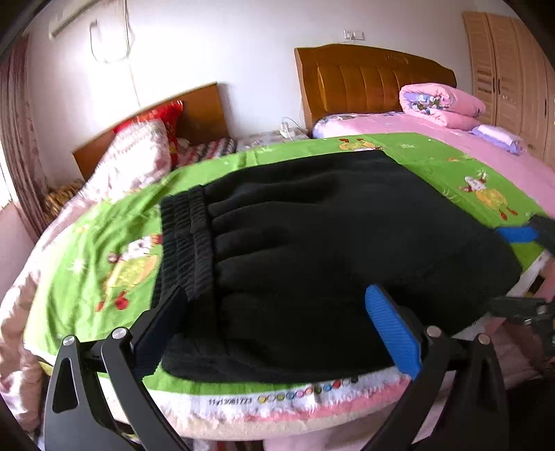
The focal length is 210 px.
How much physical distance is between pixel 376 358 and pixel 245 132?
1.690 metres

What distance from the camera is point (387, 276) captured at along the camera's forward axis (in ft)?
0.429

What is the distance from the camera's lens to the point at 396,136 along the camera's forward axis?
53.6cm

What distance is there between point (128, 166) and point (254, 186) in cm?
120.3

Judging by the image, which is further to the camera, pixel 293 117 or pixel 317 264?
pixel 293 117

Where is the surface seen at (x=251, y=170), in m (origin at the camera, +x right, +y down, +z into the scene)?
(-0.027, -0.064, 0.229)

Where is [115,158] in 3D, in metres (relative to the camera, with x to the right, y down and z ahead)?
(-1.037, -0.456, 1.046)

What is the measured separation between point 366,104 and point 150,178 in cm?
155.9

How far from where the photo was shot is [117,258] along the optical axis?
263 millimetres

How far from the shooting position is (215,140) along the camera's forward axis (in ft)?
4.931

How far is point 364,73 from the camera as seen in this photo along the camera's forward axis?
1.229m

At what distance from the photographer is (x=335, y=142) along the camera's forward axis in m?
0.518

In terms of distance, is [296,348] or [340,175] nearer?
[296,348]

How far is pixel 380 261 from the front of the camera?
140 mm

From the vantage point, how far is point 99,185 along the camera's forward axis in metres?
1.010

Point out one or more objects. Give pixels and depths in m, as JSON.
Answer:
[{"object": "folded pink quilt", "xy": [441, 104], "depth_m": 0.921}, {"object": "pink sheet", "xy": [432, 128], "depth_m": 0.956}, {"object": "green cartoon blanket", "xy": [104, 243], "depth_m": 0.288}]

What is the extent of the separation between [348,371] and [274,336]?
51mm

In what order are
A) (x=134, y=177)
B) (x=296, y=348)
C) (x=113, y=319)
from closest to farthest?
1. (x=296, y=348)
2. (x=113, y=319)
3. (x=134, y=177)
